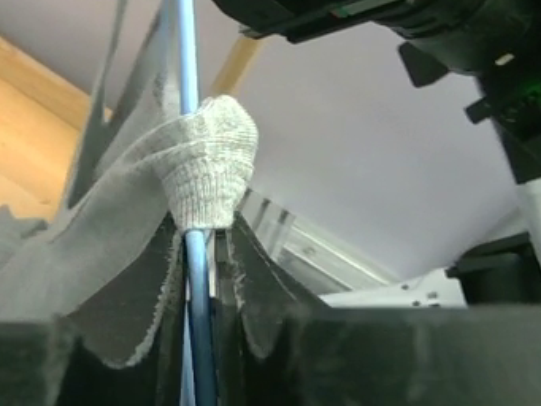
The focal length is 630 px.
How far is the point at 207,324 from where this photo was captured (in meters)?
0.115

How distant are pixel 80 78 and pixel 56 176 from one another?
0.162m

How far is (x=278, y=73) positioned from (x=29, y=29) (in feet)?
1.123

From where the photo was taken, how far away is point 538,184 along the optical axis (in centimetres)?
35.2

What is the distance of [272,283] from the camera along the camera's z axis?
0.324 feet

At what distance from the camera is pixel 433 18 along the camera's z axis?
24.3cm

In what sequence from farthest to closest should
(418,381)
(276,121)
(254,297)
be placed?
(276,121), (254,297), (418,381)

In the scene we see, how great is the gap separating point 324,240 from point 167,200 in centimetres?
74.2

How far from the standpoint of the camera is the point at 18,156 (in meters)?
0.715

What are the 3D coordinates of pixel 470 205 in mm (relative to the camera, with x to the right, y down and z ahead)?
(237, 1, 766)

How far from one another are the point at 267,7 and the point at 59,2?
635 mm

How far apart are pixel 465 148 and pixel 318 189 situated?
196 mm

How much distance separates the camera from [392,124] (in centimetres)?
72.4

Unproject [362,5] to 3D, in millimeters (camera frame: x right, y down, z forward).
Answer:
(29, -62, 193)

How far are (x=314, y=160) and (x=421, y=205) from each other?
5.55 inches

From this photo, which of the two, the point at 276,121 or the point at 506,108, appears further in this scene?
the point at 276,121

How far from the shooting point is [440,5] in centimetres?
23.6

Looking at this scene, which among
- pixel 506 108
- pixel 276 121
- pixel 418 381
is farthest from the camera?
pixel 276 121

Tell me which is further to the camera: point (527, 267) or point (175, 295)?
point (527, 267)

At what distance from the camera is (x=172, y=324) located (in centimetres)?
9.4

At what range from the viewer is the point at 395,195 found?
790mm

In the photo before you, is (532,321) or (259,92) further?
(259,92)

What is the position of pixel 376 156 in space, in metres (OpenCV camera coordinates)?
(0.126, -0.057, 0.760)
